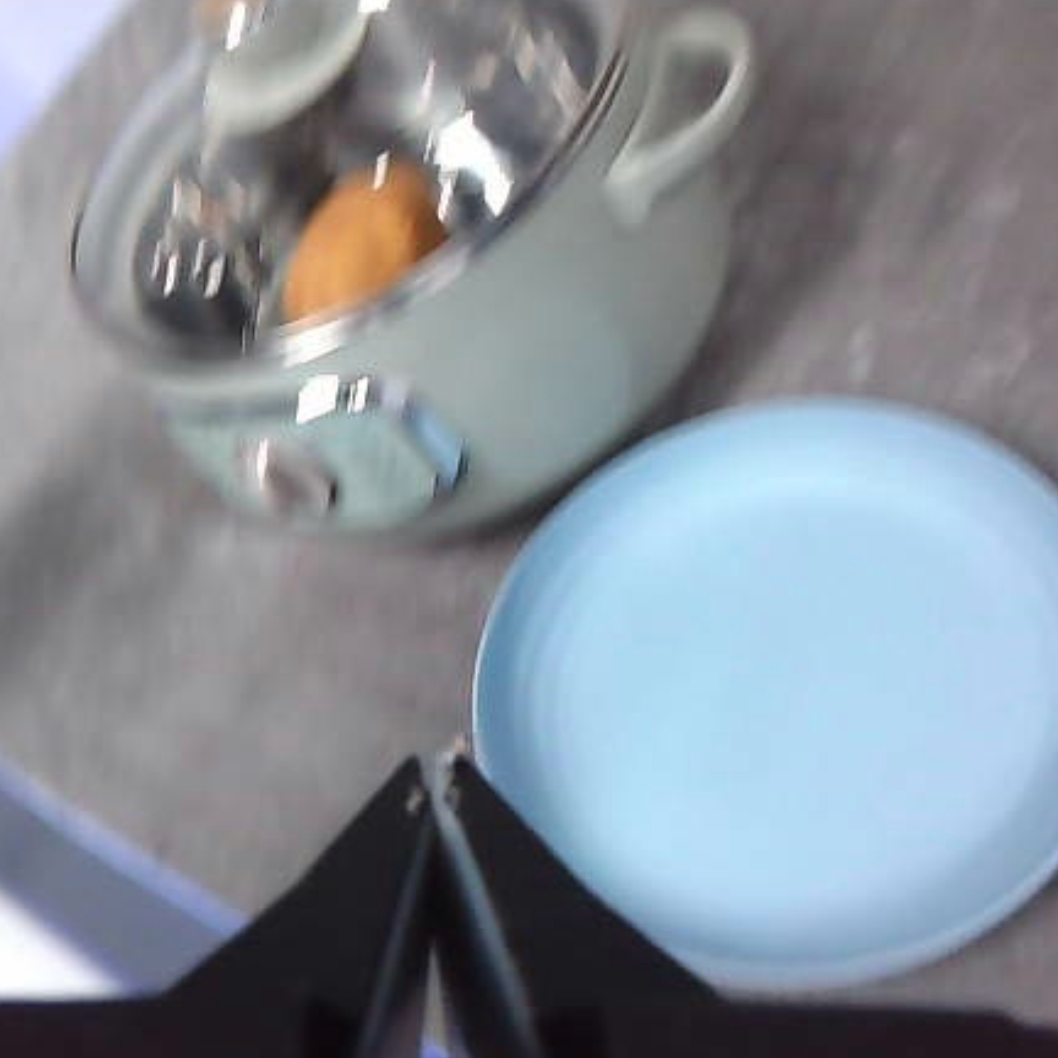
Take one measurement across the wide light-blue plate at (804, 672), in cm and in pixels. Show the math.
Real size ≈ 19.6 cm
Edges: (606, 471), (1030, 896)
Size in the image = sqrt((1030 - 606)^2 + (896 - 471)^2) = 600 px
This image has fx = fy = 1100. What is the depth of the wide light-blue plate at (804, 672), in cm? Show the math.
Depth = focal length * real size / size in the image = 1100 * 19.6 / 600 = 35.9 cm
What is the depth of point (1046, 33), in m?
0.456
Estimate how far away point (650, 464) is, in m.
0.411
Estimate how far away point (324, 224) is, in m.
0.443
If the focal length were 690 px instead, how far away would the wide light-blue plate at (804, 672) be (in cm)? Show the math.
Depth = focal length * real size / size in the image = 690 * 19.6 / 600 = 22.5 cm
